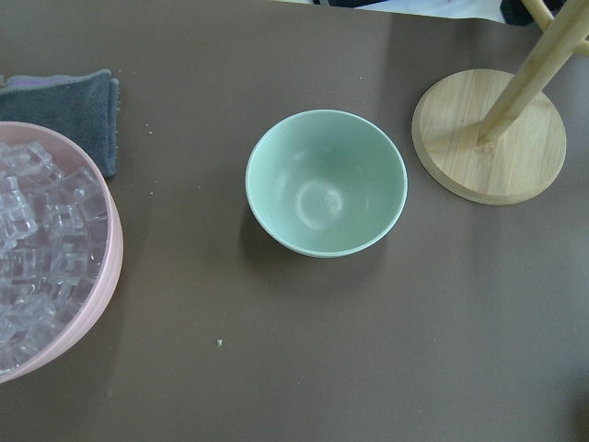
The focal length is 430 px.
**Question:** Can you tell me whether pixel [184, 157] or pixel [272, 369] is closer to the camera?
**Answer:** pixel [272, 369]

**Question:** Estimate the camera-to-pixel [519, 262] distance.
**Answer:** approx. 39 cm

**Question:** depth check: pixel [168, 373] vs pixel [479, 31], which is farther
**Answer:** pixel [479, 31]

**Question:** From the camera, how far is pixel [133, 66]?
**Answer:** approx. 46 cm

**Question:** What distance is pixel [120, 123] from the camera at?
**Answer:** approx. 44 cm

